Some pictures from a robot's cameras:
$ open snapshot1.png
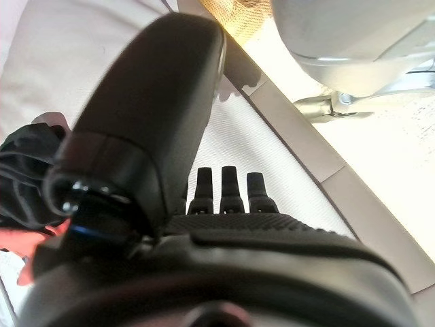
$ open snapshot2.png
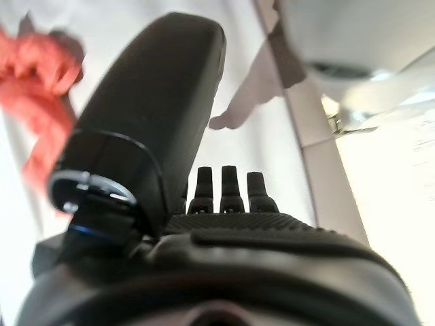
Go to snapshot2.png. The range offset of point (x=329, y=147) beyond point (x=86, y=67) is 76mm.
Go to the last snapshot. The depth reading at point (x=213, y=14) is 319mm.
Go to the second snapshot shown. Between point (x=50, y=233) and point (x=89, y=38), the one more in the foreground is point (x=89, y=38).
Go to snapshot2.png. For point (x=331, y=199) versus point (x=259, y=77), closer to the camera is point (x=259, y=77).
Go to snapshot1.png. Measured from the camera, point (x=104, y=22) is 398mm away.
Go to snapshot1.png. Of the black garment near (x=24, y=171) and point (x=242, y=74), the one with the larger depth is point (x=242, y=74).
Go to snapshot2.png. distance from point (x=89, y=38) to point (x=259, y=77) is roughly 283mm
